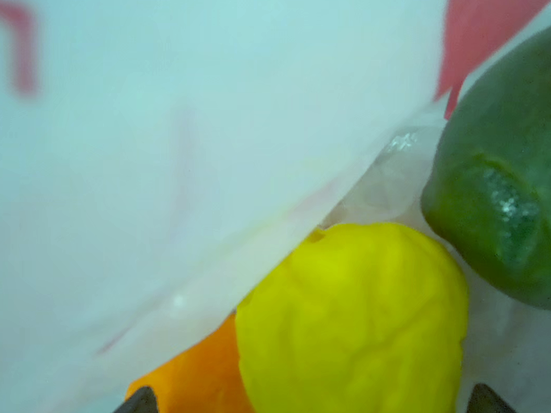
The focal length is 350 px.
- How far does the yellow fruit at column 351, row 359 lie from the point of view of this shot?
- 8.4 cm
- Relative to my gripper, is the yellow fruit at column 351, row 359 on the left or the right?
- right
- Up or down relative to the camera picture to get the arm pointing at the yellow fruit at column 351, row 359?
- up
